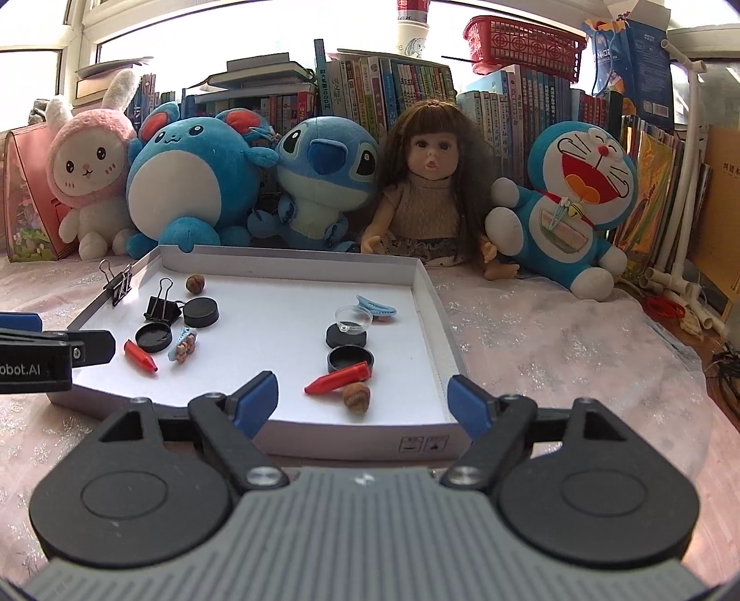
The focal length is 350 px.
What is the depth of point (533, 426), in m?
0.08
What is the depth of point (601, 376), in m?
0.25
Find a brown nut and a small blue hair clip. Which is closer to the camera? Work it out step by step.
Brown nut: pixel (355, 395), depth ≈ 21.3 cm
Small blue hair clip: pixel (376, 309), depth ≈ 31.2 cm
Compare the depths: 21.3 < 31.2
Closer: brown nut
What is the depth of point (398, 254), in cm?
43.1
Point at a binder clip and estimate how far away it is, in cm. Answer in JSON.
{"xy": [163, 311], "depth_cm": 27.3}
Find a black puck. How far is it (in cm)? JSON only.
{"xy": [199, 311], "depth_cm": 28.0}
